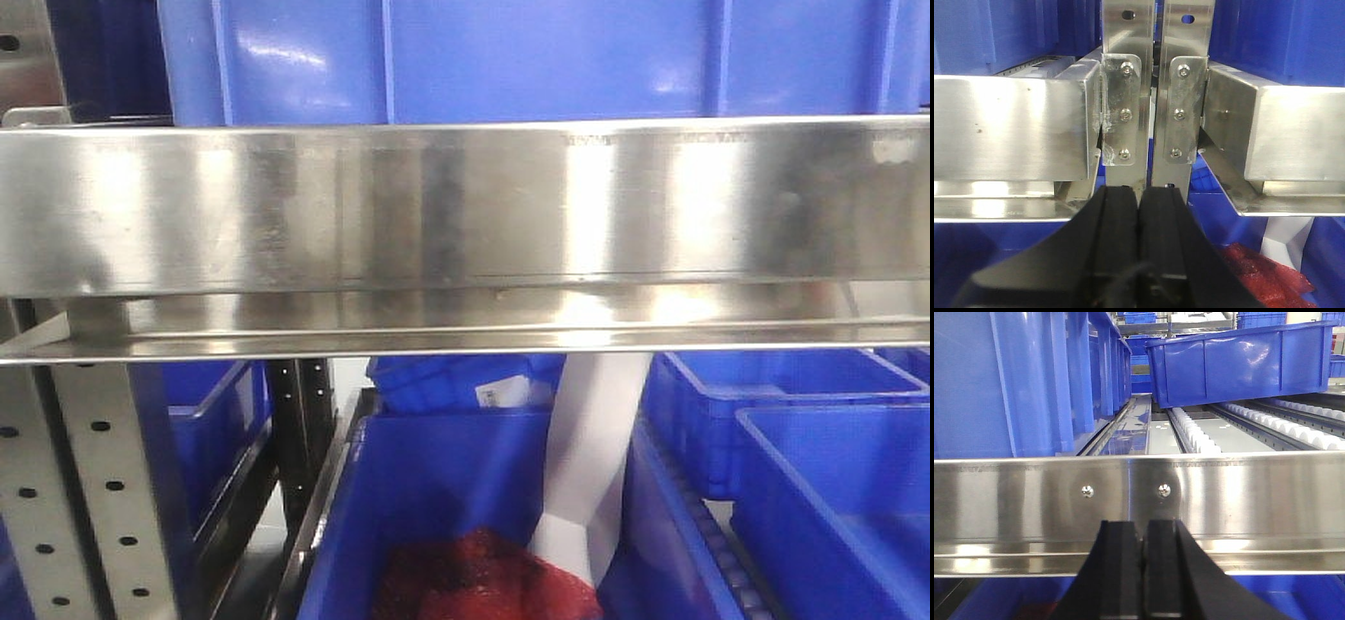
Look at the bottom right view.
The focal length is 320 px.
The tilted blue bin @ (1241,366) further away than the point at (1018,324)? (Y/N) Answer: Y.
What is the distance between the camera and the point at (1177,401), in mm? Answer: 819 mm.
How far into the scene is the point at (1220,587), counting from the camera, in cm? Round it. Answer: 7 cm.
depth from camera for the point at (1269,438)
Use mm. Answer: 510 mm.
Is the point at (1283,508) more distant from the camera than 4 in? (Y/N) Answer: Y.
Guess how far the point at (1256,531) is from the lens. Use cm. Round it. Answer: 24 cm.
